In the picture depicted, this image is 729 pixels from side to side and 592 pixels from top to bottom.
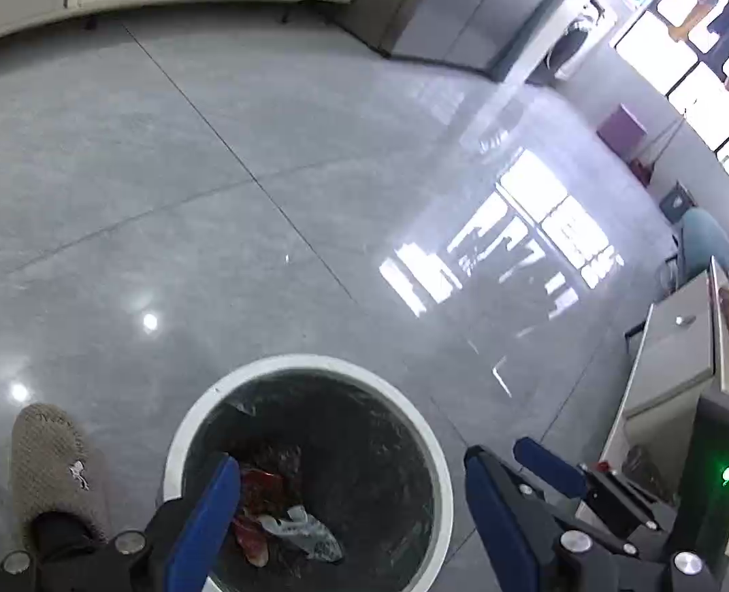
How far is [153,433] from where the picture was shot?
498mm

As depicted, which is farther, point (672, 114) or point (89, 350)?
point (672, 114)

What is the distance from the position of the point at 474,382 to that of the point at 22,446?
77.6 cm

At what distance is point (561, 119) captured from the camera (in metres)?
2.55

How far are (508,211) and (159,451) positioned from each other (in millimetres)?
1182

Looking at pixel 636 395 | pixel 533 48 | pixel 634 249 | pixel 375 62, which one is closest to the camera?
pixel 636 395

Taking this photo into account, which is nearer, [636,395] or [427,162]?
[636,395]

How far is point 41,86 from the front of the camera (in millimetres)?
763

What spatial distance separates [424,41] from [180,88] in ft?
3.77

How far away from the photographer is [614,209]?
1957 mm

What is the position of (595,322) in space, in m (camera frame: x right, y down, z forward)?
(0.728, 0.063, 1.176)

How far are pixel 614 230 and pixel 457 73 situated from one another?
1115 mm

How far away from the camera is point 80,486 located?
1.212 feet

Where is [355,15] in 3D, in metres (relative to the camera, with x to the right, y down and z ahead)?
(-0.029, -1.263, 1.569)

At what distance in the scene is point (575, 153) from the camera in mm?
2178

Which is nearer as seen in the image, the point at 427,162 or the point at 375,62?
the point at 427,162

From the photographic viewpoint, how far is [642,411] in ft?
2.38

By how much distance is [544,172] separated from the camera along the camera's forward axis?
166.9 centimetres

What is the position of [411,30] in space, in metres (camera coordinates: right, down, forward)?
(0.200, -1.126, 1.501)

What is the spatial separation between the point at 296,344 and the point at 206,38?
1170 mm

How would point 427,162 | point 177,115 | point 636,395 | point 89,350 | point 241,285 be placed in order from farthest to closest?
point 427,162 > point 177,115 > point 636,395 > point 241,285 > point 89,350

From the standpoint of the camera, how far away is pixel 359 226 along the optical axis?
0.91 metres

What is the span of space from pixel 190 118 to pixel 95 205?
0.36 m
